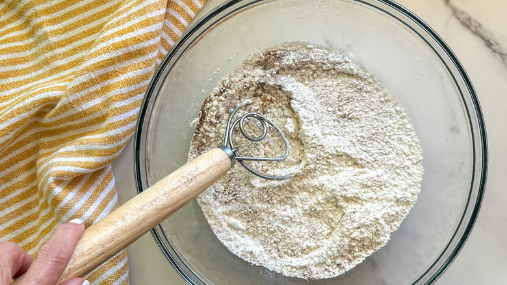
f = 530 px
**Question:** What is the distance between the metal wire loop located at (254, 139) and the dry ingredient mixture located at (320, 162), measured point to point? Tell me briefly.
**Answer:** Approximately 5.8 cm.

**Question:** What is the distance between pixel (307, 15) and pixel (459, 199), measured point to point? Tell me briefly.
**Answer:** Approximately 20.2 cm.

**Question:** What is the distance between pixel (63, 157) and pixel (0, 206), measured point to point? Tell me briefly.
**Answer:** Approximately 7.0 cm.

